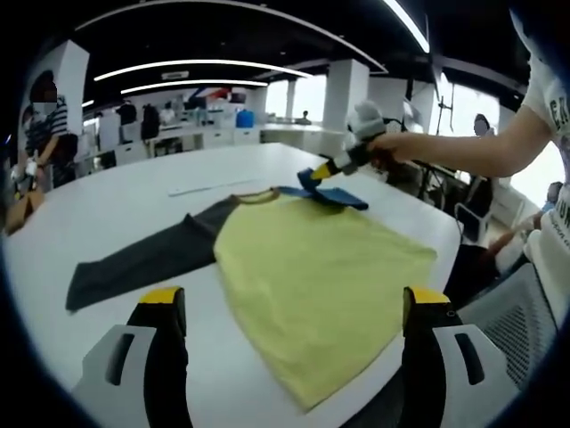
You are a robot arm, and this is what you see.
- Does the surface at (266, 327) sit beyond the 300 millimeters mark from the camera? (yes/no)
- no
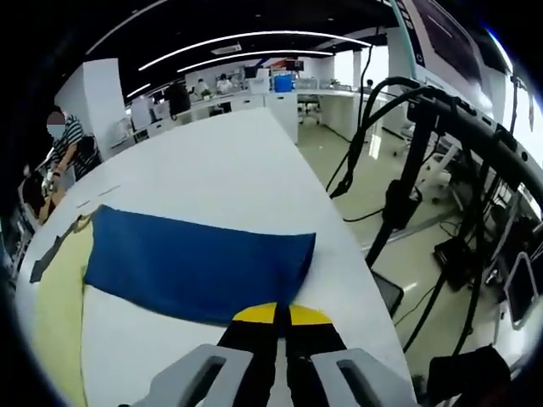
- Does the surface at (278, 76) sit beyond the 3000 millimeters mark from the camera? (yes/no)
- no
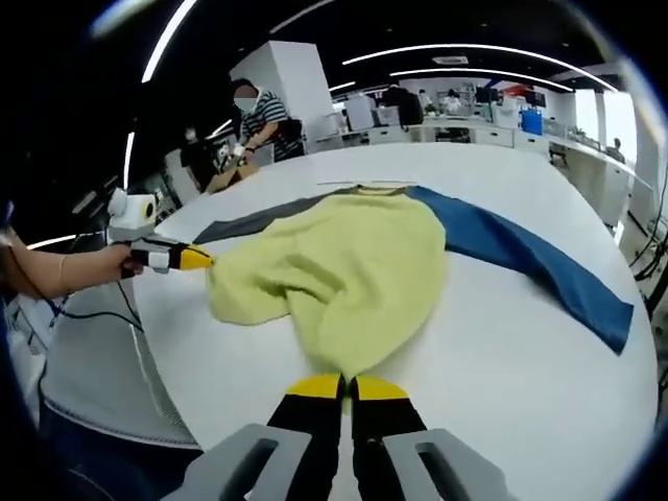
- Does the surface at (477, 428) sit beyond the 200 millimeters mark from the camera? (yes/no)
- no
